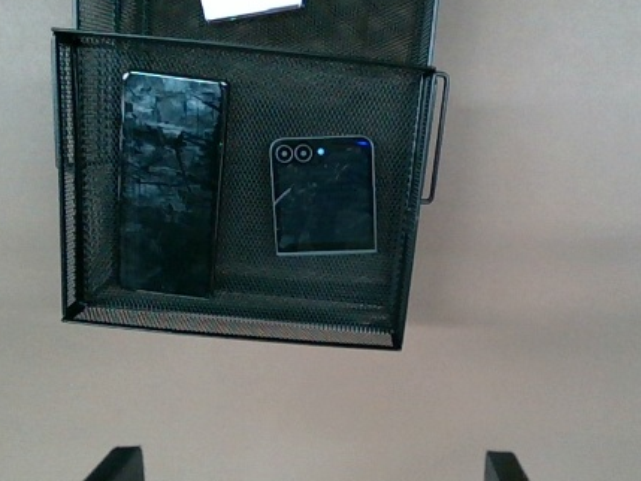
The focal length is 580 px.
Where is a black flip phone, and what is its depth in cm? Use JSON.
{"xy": [321, 177], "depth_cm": 40.0}
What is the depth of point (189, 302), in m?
0.439
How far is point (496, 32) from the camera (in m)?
0.511
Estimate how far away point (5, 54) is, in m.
0.511
